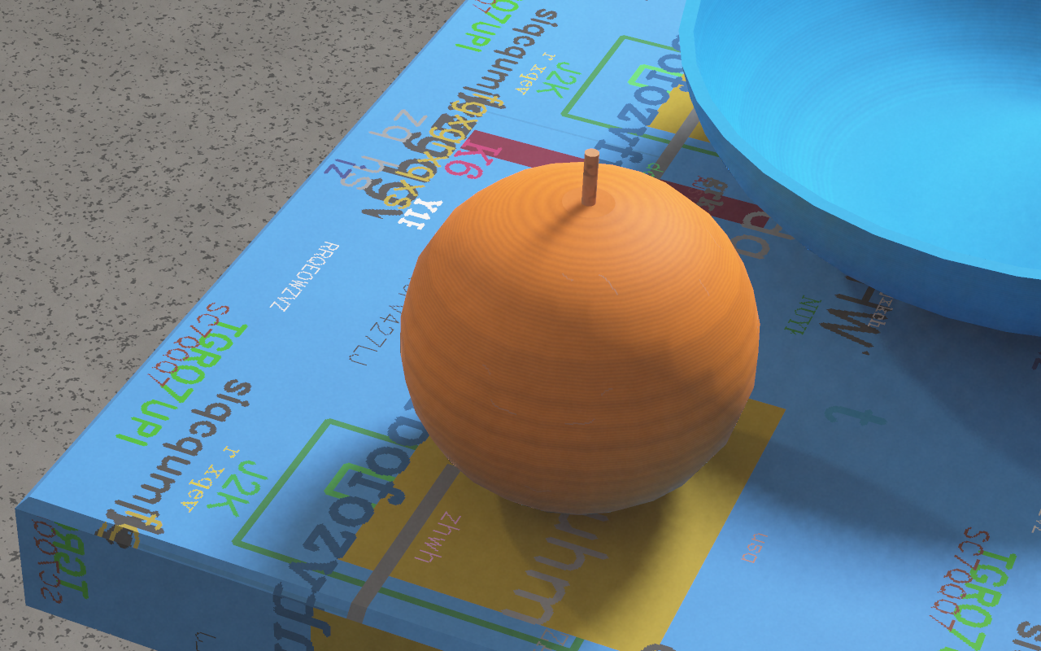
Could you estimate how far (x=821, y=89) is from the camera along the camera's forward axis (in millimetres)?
549

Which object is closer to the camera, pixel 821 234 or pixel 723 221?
pixel 821 234

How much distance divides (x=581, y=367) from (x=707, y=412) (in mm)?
26

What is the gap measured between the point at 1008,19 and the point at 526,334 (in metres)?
0.200

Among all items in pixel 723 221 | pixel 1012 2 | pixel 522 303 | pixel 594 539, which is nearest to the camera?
pixel 522 303

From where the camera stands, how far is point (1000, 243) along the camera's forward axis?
516mm

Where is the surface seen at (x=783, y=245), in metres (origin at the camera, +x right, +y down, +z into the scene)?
(0.055, -0.017, 0.522)

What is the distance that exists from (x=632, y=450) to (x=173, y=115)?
147.5 centimetres

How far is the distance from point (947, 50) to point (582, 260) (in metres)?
0.177

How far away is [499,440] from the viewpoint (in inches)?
16.71

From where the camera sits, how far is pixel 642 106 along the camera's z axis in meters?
0.563

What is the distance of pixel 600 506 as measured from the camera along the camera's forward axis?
43.5 centimetres

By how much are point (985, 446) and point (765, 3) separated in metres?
0.123

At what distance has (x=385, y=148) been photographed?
1.789 feet

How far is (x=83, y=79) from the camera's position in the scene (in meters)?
1.895

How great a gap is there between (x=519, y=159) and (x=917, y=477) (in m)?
0.125

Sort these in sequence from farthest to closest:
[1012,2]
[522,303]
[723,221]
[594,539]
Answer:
[1012,2] > [723,221] > [594,539] > [522,303]

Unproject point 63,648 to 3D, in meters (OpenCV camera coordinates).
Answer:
(-0.259, 0.183, 1.422)

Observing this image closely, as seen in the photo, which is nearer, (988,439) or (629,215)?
(629,215)

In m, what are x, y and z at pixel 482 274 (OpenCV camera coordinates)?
(-0.006, -0.009, 0.423)

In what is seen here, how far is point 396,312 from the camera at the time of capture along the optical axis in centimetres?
49.9

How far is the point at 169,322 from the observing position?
166.3 cm

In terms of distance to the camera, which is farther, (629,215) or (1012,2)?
(1012,2)
